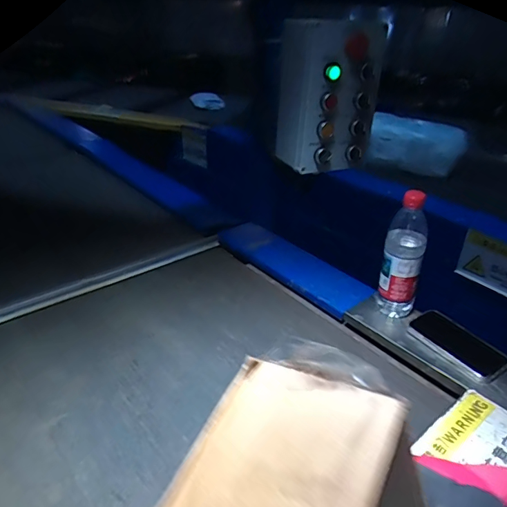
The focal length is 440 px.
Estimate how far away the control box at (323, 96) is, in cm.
79.0
